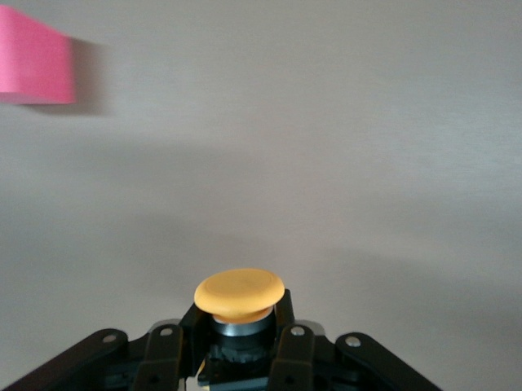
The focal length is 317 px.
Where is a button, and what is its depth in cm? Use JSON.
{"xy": [238, 295], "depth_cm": 12.1}
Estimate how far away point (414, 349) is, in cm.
27.8
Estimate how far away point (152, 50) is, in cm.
26.6
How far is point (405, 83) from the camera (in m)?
0.24
